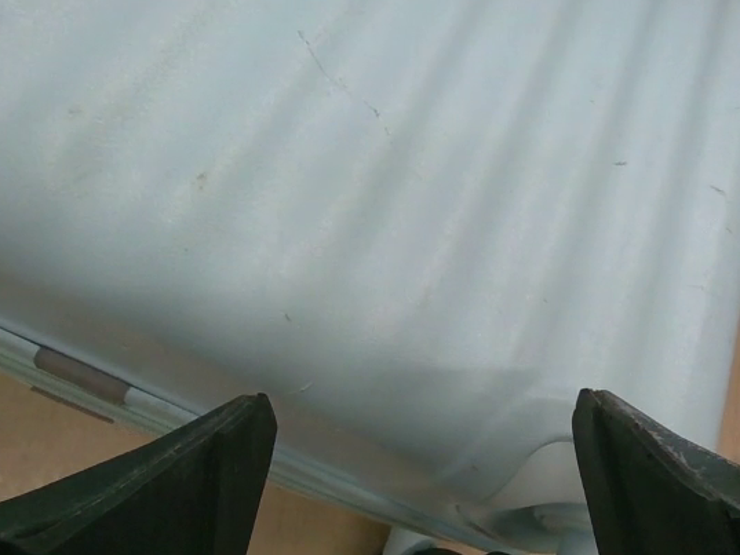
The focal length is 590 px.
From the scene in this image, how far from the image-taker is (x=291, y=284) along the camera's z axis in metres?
0.146

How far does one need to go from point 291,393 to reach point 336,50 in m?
0.097

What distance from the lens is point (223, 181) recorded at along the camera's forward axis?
15.5 centimetres

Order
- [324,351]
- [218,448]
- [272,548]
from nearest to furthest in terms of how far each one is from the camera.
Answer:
1. [218,448]
2. [324,351]
3. [272,548]

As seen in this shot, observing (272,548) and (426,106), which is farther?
(272,548)

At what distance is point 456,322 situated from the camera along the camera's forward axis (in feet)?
0.510

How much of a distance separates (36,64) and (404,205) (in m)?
0.093

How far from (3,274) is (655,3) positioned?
237 millimetres

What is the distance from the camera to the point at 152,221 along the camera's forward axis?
14.8 centimetres

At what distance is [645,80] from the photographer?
8.19 inches

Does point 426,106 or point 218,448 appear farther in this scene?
point 426,106

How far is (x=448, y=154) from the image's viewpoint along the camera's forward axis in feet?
0.558

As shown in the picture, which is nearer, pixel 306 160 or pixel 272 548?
pixel 306 160

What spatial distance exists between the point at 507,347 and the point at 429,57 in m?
0.092

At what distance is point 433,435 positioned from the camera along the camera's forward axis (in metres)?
0.156

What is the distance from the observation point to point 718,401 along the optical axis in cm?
17.5

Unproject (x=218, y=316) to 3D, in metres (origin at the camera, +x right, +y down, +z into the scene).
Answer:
(-0.035, 0.009, 0.147)

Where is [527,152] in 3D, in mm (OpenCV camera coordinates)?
(49, -39, 181)

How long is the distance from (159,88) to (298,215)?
0.049m

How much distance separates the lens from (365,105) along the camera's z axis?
0.164m

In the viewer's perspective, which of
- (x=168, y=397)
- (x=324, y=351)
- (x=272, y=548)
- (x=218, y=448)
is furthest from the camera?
(x=272, y=548)

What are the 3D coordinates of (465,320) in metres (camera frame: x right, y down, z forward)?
(0.026, 0.011, 0.156)

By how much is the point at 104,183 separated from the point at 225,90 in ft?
0.128
